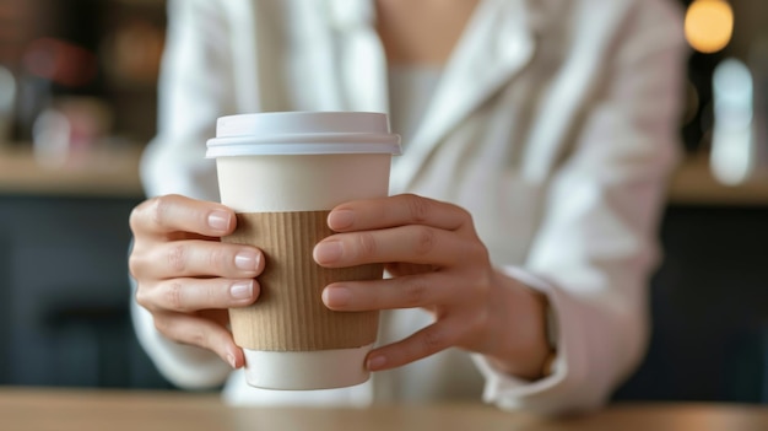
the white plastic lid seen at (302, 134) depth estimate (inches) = 26
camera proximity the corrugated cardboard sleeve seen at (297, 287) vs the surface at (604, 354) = corrugated cardboard sleeve seen at (297, 287)
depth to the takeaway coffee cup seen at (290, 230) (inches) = 27
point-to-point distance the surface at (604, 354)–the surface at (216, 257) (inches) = 14
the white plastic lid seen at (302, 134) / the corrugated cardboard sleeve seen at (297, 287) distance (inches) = 3
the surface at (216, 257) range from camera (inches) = 27
